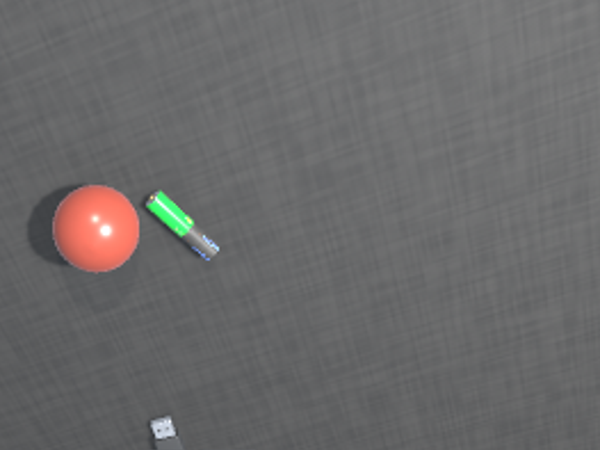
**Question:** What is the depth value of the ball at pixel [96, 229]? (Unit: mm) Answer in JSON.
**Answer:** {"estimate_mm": 326}

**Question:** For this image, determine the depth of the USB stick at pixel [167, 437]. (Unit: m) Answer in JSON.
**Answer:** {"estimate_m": 0.423}

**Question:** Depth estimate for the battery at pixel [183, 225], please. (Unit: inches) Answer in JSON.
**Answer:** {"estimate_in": 14.4}

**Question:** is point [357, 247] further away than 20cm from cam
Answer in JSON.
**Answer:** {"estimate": true}

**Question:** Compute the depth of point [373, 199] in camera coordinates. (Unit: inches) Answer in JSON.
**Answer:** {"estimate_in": 15.4}

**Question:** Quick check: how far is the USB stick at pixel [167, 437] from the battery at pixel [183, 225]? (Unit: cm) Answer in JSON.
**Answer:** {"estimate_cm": 14.4}

